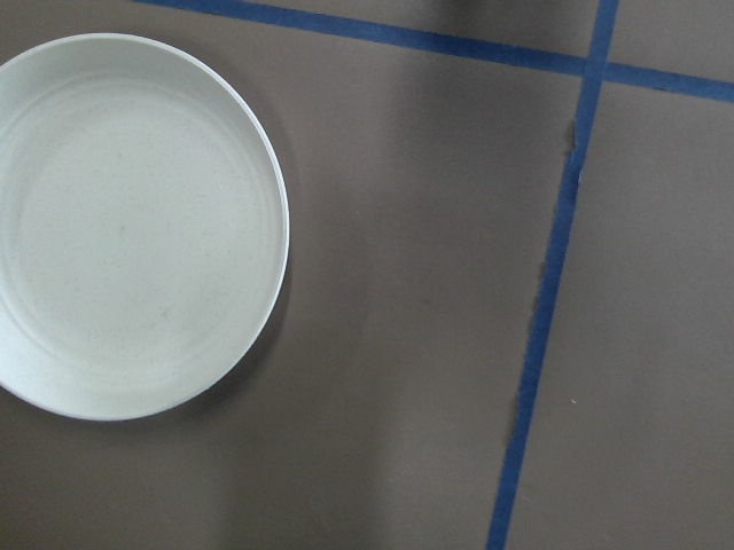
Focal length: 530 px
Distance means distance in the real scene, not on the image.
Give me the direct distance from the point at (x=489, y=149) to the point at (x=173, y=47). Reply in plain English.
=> approx 0.177 meters
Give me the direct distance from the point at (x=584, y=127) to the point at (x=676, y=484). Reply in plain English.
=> approx 0.199 meters
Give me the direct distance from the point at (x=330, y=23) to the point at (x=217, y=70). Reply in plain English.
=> approx 0.069 meters
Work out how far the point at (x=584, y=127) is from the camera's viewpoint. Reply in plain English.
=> I'd say 0.284 meters.
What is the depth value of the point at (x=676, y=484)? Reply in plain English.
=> Estimated at 0.287 meters.
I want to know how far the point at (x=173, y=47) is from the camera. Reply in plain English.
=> 0.281 meters, roughly.
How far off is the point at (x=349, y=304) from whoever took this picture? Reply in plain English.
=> About 0.298 meters from the camera.
